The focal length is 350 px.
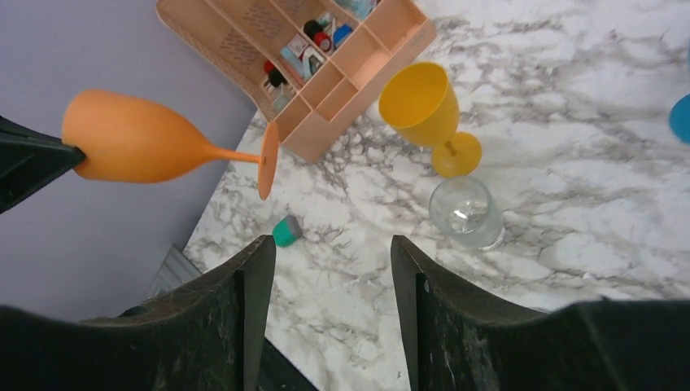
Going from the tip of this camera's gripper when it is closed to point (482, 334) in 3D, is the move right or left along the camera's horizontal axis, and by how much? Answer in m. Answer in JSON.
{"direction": "right", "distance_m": 0.025}

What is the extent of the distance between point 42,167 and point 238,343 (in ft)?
1.012

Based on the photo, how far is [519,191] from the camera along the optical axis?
1.503 feet

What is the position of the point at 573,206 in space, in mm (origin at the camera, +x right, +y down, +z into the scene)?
(271, 10, 419)

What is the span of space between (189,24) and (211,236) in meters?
0.439

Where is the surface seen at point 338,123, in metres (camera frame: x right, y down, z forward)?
(-0.016, -0.135, 0.642)

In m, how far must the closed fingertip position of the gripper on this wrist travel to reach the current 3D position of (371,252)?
0.408

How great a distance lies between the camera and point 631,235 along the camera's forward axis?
0.380 m

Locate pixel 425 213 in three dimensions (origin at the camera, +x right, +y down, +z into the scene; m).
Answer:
(0.115, 0.023, 0.522)

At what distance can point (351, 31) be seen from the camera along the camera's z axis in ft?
2.346

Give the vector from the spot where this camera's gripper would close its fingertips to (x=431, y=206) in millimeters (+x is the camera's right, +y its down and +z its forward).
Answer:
(100, -9, 249)

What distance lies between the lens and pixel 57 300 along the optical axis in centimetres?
71.0

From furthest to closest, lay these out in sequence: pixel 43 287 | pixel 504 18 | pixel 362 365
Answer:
pixel 43 287 → pixel 504 18 → pixel 362 365

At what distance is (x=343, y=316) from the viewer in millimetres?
540

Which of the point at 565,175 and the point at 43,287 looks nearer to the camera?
the point at 565,175

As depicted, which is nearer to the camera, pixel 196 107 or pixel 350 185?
pixel 350 185

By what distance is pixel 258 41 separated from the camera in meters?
0.790

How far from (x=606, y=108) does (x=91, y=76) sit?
2.680 ft

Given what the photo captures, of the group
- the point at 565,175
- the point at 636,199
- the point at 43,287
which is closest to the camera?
the point at 636,199

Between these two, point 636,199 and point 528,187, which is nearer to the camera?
point 636,199

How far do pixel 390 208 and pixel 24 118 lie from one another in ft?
2.070

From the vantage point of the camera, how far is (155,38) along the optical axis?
683mm

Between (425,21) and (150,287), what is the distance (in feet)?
2.747

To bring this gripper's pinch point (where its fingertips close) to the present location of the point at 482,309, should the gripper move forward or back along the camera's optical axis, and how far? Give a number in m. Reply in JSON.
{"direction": "back", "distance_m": 0.078}

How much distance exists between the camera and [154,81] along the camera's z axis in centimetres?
70.6

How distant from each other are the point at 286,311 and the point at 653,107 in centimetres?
58.5

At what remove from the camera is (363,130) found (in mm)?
641
